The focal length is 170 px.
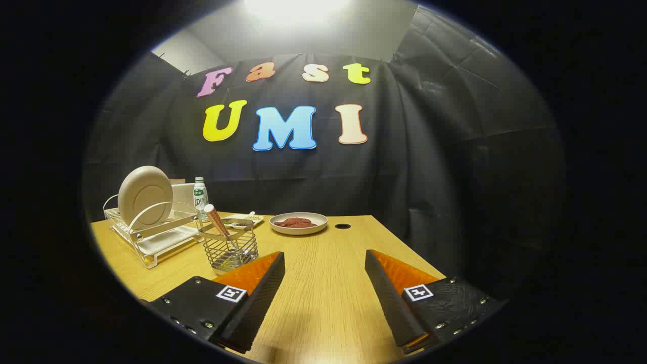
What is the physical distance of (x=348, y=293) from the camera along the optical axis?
19.7 cm

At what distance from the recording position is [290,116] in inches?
32.94

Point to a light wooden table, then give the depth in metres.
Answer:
[323, 283], 0.229 metres

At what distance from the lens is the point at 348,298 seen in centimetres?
18.7

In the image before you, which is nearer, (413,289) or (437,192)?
(413,289)

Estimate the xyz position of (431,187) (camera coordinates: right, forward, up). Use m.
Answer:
(0.501, 0.692, 0.007)

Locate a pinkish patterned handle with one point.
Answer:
[218, 222]

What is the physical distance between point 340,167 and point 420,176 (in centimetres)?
42.3

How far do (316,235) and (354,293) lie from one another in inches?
10.75

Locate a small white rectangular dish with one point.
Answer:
(244, 220)

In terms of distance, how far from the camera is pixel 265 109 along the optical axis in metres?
0.82

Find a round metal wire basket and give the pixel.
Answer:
(231, 252)

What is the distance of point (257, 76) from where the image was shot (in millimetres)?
817

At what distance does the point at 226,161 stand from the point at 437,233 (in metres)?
1.18

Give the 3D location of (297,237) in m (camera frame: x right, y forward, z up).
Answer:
(-0.084, 0.440, -0.159)

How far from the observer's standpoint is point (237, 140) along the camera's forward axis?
2.638 feet

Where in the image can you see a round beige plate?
[145,196]

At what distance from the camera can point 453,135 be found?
549 millimetres

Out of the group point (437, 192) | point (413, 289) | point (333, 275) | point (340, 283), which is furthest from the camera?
point (437, 192)

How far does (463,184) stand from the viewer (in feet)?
1.71

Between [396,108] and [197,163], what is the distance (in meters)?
1.30

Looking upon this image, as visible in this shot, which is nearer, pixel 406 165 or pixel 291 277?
pixel 291 277

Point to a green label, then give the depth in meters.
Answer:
[200,193], 0.513 meters
